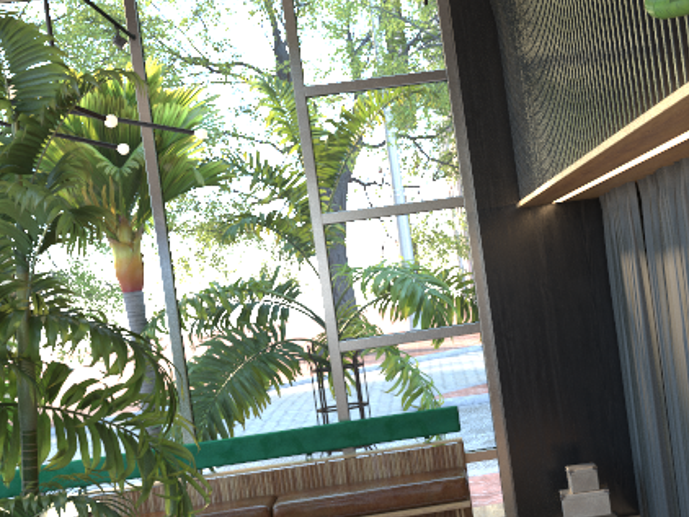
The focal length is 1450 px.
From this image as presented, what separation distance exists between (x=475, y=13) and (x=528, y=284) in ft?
5.66

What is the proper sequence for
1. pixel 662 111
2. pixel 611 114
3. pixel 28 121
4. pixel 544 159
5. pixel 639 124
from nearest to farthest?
pixel 662 111 → pixel 639 124 → pixel 611 114 → pixel 28 121 → pixel 544 159

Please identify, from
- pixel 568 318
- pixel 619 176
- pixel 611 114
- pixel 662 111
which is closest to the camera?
pixel 662 111

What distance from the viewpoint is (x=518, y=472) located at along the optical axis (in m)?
9.01

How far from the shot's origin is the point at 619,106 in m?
4.38

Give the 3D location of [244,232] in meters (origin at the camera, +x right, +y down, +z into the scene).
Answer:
(-0.62, -0.16, 9.35)

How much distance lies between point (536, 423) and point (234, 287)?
2091 mm

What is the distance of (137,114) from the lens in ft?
30.8

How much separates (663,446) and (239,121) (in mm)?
3526

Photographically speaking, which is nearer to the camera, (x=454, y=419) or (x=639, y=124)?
(x=639, y=124)

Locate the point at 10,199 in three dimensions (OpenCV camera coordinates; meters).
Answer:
(-1.25, -0.22, 5.75)

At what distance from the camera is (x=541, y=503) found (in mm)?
8998

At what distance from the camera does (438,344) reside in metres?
9.28

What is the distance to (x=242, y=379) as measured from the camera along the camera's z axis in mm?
9339

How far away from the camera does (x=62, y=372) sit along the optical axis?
6018 millimetres

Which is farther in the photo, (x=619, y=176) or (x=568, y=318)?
(x=568, y=318)

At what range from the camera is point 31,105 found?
18.9 ft

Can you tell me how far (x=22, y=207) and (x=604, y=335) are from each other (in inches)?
183

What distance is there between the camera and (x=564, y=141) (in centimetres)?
609

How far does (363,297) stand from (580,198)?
1.55 metres

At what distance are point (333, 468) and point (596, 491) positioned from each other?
1.72 meters

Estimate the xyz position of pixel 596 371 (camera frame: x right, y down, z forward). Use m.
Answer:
(1.58, 0.71, 8.99)

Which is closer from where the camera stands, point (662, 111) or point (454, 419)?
point (662, 111)
